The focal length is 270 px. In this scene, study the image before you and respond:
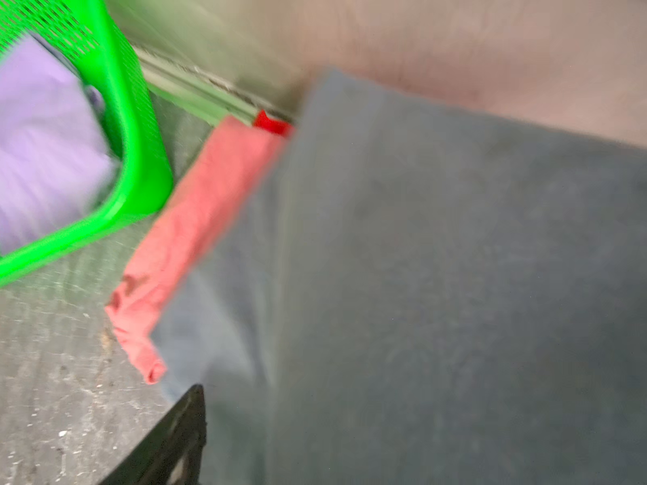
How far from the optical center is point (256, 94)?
0.290 meters

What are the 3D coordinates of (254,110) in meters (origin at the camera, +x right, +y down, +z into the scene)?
(-0.077, -0.136, 0.295)

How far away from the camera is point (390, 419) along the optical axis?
147 millimetres

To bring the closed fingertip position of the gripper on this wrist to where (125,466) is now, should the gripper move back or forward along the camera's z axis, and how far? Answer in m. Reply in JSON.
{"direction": "back", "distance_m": 0.036}

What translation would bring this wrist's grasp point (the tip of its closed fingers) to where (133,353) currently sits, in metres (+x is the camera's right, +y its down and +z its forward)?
(-0.162, 0.042, 0.137)

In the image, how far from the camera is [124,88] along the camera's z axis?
0.203 m

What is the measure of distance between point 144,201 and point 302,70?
0.590ft

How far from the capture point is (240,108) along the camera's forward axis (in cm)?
29.7

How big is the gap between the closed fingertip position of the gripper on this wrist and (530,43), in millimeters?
160

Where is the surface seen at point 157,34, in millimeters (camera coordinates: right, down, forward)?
(-182, -214, 284)

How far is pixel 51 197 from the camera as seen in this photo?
0.905 feet

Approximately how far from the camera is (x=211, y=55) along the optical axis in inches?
10.62

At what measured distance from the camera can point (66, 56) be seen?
0.295 metres

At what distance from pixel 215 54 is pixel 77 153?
170mm

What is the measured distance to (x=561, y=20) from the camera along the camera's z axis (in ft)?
0.354

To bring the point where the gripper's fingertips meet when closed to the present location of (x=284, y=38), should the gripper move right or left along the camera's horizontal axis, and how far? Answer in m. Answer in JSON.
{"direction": "left", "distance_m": 0.020}

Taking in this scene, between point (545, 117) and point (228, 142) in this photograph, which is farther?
point (228, 142)

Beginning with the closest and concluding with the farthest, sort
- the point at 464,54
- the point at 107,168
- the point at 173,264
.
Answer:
the point at 464,54
the point at 173,264
the point at 107,168

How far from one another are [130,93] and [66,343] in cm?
29.3

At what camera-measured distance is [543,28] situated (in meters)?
0.113

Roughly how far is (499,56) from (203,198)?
0.213 meters

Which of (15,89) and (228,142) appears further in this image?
(15,89)

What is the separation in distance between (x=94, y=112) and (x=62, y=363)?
0.280 m

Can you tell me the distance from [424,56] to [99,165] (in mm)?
298

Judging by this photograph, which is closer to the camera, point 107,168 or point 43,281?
point 107,168

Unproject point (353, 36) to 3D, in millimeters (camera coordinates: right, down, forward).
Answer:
(17, -115, 164)

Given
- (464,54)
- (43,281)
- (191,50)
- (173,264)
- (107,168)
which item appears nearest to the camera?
(464,54)
